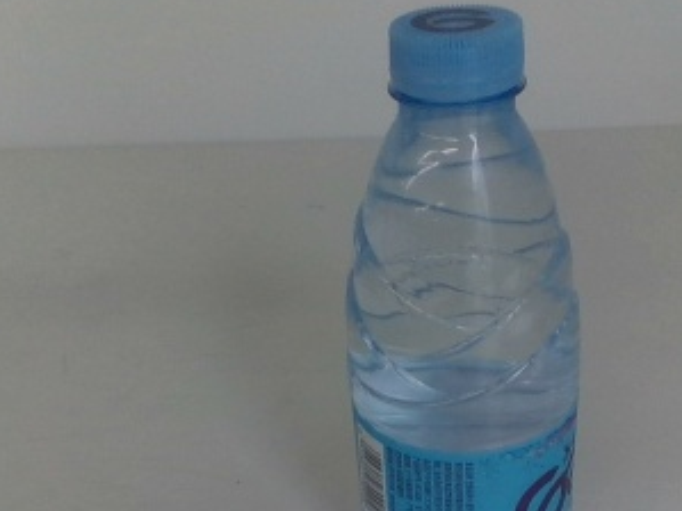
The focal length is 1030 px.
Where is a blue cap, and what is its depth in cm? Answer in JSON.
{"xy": [455, 39], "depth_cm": 22.5}
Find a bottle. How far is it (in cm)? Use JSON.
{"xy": [459, 288], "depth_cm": 25.1}
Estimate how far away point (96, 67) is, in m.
0.595
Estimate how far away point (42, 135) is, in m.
0.618
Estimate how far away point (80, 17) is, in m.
0.579
